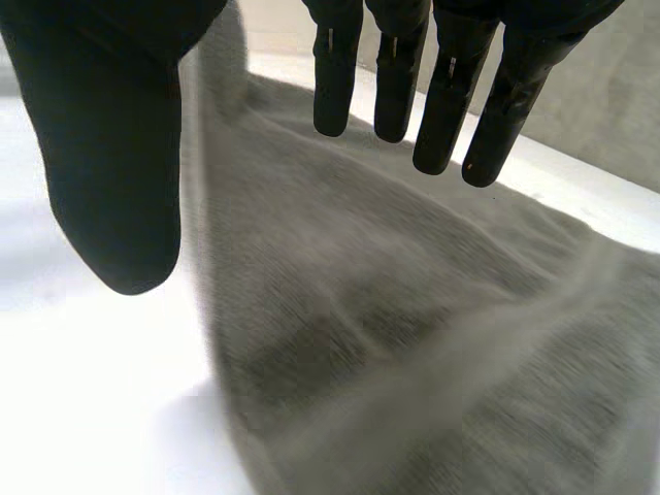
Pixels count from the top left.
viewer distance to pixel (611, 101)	60.3 cm
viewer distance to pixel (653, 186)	58.8 cm
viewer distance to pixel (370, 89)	76.3 cm
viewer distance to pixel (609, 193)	55.1 cm
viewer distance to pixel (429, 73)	81.3 cm
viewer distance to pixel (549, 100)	66.4 cm
